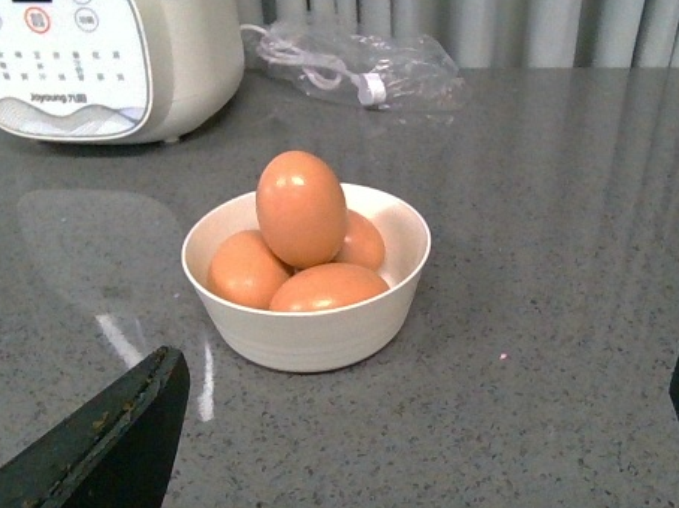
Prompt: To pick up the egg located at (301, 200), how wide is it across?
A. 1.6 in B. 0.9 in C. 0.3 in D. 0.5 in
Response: A

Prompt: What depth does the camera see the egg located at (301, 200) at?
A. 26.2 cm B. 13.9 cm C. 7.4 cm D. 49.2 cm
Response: A

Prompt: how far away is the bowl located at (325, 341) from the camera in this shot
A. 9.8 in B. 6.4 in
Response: A

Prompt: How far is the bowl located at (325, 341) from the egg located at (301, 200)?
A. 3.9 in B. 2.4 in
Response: B

